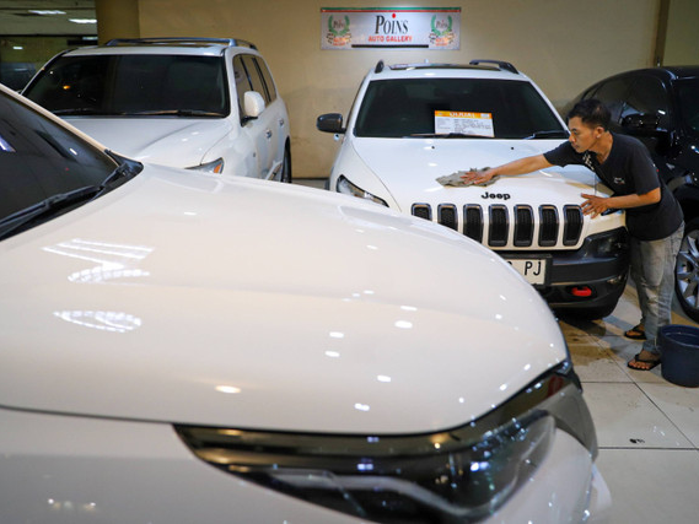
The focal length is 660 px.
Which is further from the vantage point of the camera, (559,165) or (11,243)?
(559,165)

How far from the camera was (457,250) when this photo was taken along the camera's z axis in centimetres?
157

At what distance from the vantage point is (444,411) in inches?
37.7

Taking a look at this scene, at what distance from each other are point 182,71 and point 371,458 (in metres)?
4.50

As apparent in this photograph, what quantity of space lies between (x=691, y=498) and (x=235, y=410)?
218 centimetres

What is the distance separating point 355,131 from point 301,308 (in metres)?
3.36

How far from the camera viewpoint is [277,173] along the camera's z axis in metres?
6.05

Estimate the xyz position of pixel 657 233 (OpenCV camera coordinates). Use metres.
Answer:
(1.55, -0.14, 3.33)

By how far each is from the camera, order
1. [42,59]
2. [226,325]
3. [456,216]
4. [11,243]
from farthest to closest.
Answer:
[42,59] → [456,216] → [11,243] → [226,325]

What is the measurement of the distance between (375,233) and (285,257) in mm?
333

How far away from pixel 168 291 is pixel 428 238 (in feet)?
2.48

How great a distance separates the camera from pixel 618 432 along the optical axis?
2.86 meters

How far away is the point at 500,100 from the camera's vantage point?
177 inches

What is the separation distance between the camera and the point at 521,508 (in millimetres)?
980

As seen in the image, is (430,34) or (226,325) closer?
(226,325)

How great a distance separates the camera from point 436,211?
333cm

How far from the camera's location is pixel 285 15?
8249 millimetres

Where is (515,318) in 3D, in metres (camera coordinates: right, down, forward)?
(0.31, 0.11, 1.24)

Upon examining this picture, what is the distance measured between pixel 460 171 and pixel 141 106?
2.40m

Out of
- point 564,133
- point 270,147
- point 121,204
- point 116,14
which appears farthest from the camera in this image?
point 116,14

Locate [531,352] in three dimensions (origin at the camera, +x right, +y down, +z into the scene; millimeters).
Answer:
(317, 158, 1155)

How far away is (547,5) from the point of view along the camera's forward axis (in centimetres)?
831

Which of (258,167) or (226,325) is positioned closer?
(226,325)
